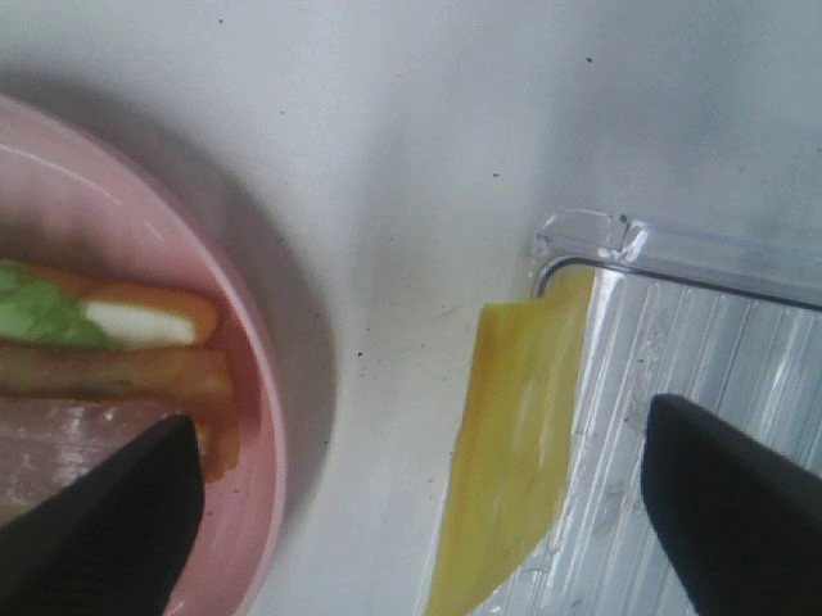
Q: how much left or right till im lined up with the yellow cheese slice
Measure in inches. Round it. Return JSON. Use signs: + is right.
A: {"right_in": 1}
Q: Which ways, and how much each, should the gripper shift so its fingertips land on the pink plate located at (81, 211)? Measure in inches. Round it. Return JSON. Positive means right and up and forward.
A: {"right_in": -4, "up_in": 1, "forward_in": 4}
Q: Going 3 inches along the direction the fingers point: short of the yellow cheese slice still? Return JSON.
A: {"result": false}
